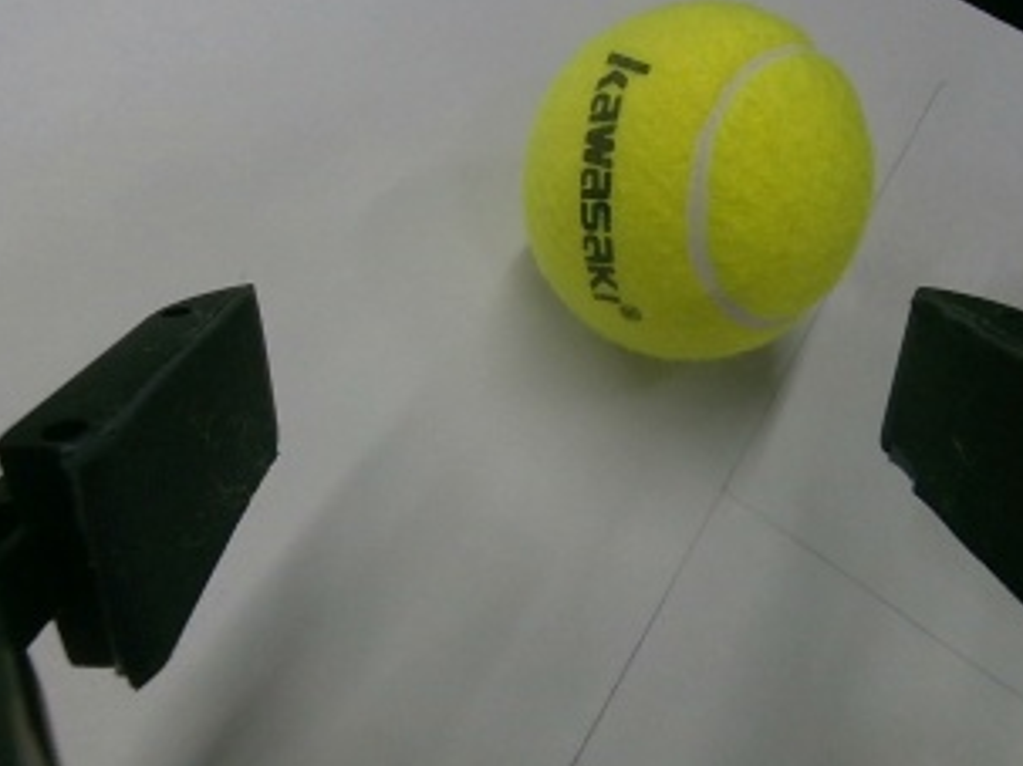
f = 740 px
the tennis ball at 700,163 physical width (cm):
6
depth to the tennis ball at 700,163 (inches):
5
